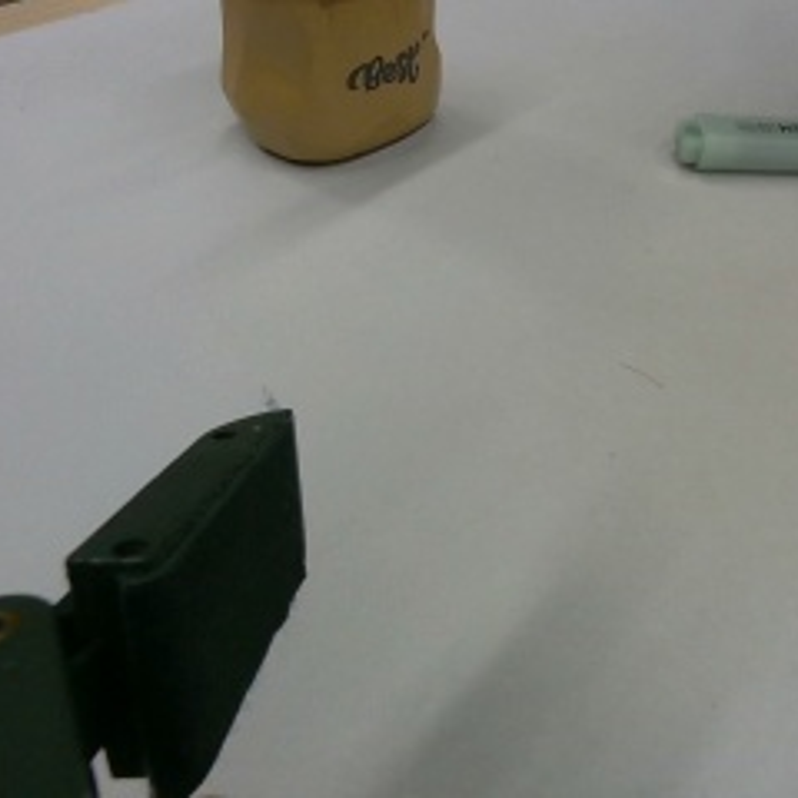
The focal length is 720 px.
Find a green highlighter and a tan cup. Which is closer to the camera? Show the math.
Green highlighter: at (786, 144), depth ≈ 28.4 cm
Tan cup: at (330, 78), depth ≈ 24.9 cm
Comparison: 24.9 < 28.4
Answer: tan cup
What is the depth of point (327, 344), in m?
0.21
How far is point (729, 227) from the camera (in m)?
0.26
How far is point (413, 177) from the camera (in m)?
0.27
